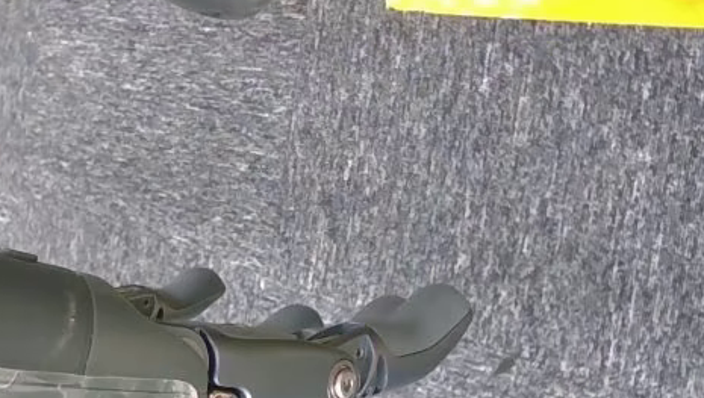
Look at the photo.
<question>Guess how far the surface at (657,23) is from the lens. Answer in mm. Return JSON.</question>
<answer>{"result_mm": 578}</answer>
<question>From where this photo was taken, how far away is the carpeted floor @ (636,232) (mm)? Return JSON.</question>
<answer>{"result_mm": 594}</answer>
<question>How far away from the viewer does the surface at (74,31) sit (mm)? Return JSON.</question>
<answer>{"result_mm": 947}</answer>
<question>depth check: the surface at (249,309) beyond the surface at (12,176)? Return JSON.</question>
<answer>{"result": false}</answer>
<question>For this image, determine the depth of the surface at (311,165). Answer in mm. Return JSON.</question>
<answer>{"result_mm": 751}</answer>
